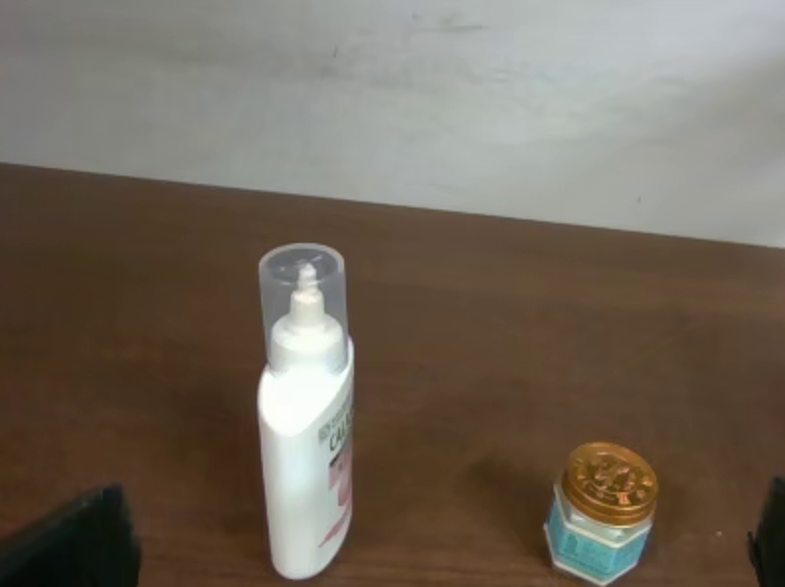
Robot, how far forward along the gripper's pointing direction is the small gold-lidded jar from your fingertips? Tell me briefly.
12.3 cm ahead.
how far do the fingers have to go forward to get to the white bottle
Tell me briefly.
Around 11.8 cm to go.
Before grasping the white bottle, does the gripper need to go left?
Yes
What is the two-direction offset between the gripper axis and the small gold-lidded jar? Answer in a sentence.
6.0 cm to the right and 13.1 cm down should do it.
